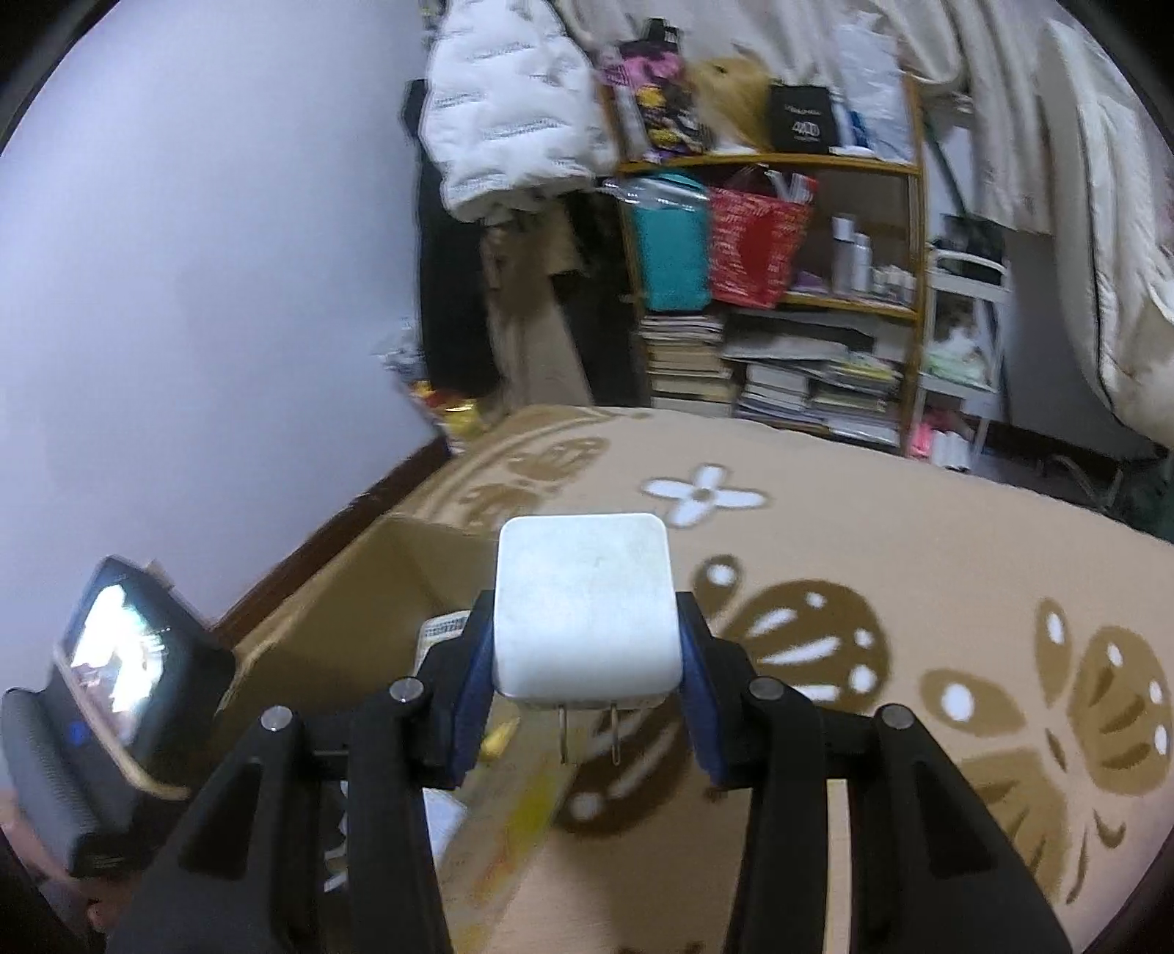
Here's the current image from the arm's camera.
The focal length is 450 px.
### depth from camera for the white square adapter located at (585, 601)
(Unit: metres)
0.102

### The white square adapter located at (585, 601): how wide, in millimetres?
42

